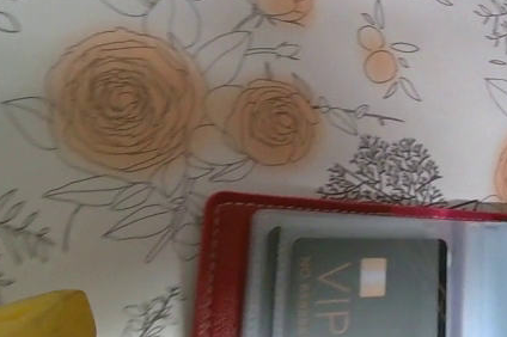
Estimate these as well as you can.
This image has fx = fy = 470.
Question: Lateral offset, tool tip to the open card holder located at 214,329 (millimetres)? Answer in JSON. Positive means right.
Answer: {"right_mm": -29}

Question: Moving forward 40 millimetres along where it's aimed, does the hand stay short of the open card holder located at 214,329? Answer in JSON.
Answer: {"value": false}

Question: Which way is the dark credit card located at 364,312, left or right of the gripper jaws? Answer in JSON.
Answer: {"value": "right"}

